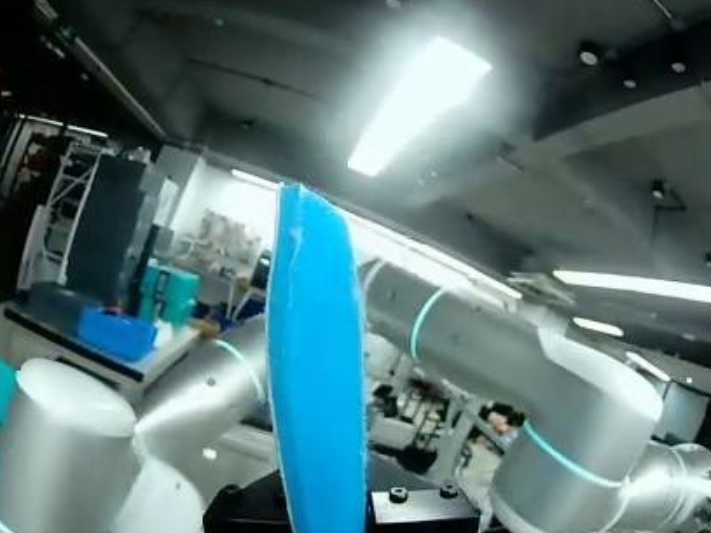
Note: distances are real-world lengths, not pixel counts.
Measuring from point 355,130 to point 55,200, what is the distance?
341.0cm

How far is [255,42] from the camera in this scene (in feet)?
9.222

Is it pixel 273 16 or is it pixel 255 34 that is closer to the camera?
pixel 273 16

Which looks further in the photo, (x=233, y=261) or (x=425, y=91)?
(x=233, y=261)

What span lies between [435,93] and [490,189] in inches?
84.80

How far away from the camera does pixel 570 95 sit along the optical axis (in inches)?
74.98

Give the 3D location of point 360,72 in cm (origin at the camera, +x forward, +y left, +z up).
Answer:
(278.0, -6.0, 162.7)

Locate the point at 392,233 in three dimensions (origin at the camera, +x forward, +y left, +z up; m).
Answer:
(4.826, -0.480, 0.439)

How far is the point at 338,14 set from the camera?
7.231ft

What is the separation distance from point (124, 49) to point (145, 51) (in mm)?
260

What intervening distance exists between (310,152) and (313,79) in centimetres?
163.1

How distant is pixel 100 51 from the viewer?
2.476m

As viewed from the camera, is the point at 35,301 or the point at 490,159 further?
the point at 490,159

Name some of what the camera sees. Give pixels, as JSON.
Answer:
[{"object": "insole", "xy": [315, 470]}]

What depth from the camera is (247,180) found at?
15.845 ft

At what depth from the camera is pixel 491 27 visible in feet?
5.819

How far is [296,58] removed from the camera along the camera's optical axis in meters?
2.871

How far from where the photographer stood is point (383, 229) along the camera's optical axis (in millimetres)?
4818
